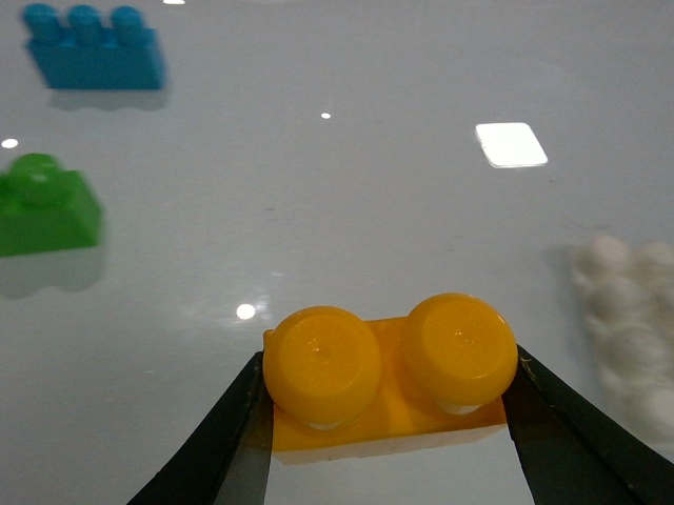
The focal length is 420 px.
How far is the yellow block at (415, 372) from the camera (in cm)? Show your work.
True span ≈ 5.1 cm
Opposite edges: (268, 389), (516, 362)
Span in pixels = sqrt((516 - 268)^2 + (389 - 362)^2) = 249 px
Depth = focal length * true span / span in pixels = 420 * 5.1 / 249 = 8.6 cm
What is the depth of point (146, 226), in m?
0.28
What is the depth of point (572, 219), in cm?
30.9
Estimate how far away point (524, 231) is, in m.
0.30
